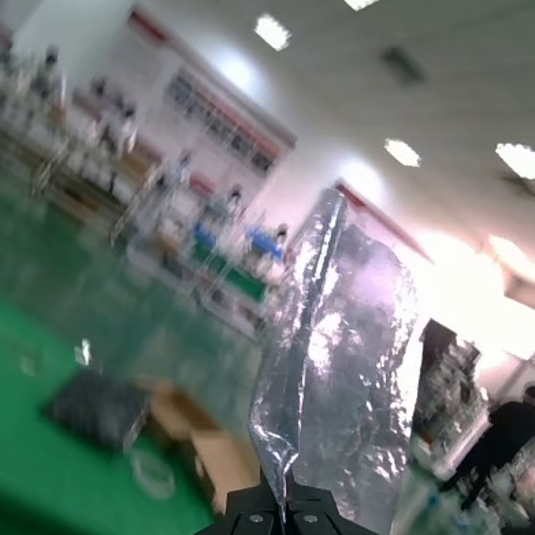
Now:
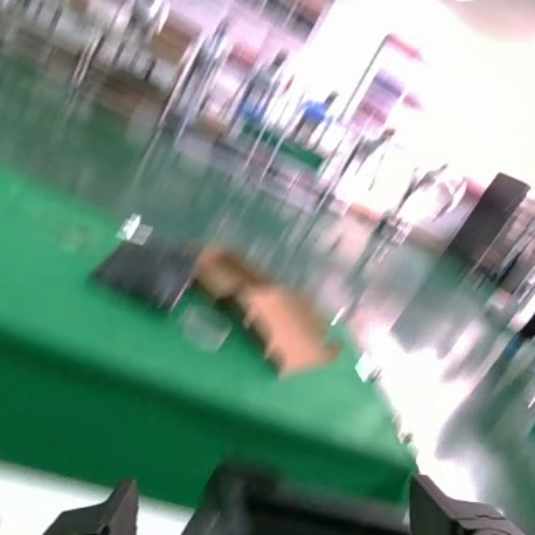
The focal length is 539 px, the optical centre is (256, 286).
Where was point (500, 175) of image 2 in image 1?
[431, 321]
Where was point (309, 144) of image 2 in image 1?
[258, 271]
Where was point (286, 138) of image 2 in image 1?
[237, 264]
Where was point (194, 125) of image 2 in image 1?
[150, 239]
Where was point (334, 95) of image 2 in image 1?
[284, 228]
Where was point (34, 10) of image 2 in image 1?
[10, 112]
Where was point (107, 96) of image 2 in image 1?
[66, 199]
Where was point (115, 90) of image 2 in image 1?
[73, 195]
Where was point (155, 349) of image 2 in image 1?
[103, 496]
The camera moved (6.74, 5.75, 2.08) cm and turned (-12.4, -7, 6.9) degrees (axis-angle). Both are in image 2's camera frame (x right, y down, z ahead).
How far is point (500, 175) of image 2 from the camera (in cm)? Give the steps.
Match in image 1: (431, 321)
Lens distortion: small
Corrected for the turn = (431, 321) rotated by (12.4, 7, -6.9) degrees = (506, 176)
Shift in x = 506 - 500 = 6 px, too small to triangulate
Depth ≈ 754.4 cm
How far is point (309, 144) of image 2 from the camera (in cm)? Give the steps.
Match in image 1: (258, 271)
Lens distortion: small
Corrected for the turn = (258, 271) rotated by (12.4, 7, -6.9) degrees = (316, 147)
Shift in x = 316 - 309 = 7 px, too small to triangulate
Depth ≈ 746.0 cm
